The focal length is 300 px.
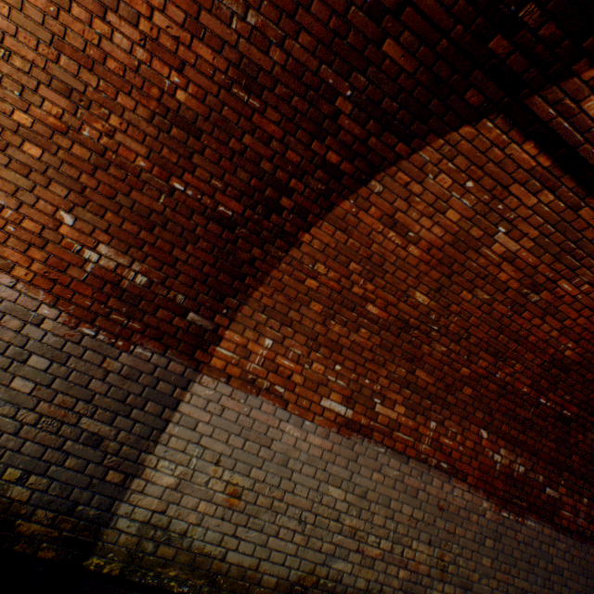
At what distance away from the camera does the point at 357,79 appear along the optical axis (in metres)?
2.29

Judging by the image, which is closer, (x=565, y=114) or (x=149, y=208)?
(x=565, y=114)

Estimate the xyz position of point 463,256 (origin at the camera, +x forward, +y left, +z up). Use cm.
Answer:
(308, -173, 42)

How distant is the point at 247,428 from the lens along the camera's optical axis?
2.77m

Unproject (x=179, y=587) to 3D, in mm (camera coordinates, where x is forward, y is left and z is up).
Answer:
(2371, 937, -2316)

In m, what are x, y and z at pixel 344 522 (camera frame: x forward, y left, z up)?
(2.93, -0.47, -2.22)

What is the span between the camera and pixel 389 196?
2811mm

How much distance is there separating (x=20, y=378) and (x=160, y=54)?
9.00 ft

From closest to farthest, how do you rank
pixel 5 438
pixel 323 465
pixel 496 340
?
pixel 5 438, pixel 323 465, pixel 496 340

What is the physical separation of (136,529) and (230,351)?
1540 mm

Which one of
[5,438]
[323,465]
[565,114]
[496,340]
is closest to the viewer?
[565,114]

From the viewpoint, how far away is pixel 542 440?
3.94 meters

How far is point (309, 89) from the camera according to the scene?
7.83 ft

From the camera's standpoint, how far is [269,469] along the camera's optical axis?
2775 mm

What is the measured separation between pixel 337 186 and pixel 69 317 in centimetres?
258

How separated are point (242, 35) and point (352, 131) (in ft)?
3.55

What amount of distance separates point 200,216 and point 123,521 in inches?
102

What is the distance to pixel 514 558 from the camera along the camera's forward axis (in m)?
3.56

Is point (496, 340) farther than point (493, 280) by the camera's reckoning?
Yes

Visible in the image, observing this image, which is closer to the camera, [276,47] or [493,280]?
[276,47]

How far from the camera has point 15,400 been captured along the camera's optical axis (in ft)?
7.33

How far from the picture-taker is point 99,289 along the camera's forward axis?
8.35ft

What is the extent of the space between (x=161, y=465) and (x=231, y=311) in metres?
1.42
